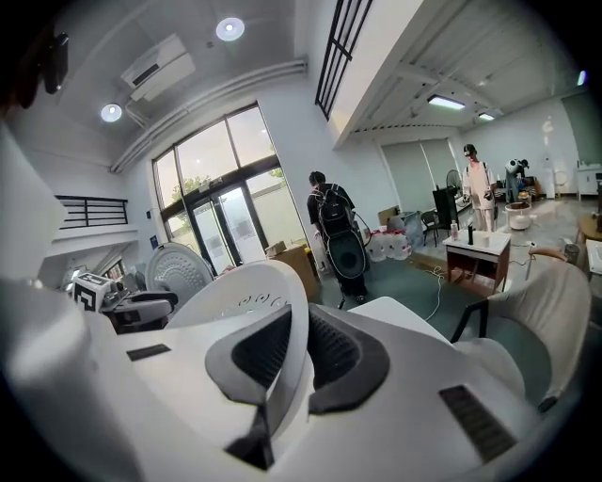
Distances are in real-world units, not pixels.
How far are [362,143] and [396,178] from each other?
1.15 meters

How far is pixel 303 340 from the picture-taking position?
0.237 feet

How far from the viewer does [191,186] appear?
2.96m

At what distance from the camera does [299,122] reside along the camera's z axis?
2.69 m

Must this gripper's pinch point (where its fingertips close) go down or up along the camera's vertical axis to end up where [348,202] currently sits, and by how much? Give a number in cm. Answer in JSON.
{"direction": "up", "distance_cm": 38.5}

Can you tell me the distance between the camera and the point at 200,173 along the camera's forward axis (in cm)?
294.8

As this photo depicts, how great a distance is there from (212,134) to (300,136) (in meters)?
2.34

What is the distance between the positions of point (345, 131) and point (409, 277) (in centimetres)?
251.4

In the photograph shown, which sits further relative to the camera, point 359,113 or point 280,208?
point 280,208

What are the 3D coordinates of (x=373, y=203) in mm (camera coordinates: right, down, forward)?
(1597, -696, 2914)

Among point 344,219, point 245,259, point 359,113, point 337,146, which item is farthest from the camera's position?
point 245,259

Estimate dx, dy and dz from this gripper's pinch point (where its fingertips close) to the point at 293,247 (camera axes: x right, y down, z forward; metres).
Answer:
(-0.103, 0.116, 1.920)

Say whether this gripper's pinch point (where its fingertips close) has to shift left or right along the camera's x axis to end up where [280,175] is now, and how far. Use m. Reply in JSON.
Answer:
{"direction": "left", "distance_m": 0.467}

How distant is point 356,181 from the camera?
2859mm

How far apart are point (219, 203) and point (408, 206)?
4541mm

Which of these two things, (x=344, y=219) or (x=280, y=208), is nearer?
(x=344, y=219)

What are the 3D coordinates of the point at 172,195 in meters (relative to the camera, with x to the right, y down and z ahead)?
(-3.427, -1.062, 2.942)

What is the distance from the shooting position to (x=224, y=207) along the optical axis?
10.089ft

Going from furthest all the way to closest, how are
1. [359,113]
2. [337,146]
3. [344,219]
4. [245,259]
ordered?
[245,259] → [337,146] → [359,113] → [344,219]

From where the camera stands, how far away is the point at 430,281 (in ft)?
4.36

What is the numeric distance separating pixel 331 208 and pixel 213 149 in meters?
3.49

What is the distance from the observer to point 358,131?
2.67m

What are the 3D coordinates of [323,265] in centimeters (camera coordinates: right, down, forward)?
(46.0, 63.6, 299.0)

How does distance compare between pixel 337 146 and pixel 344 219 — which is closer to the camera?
pixel 344 219

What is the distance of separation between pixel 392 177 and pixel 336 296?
294.5cm

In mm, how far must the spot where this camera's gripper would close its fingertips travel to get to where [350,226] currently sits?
1369

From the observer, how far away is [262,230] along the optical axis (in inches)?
124.58
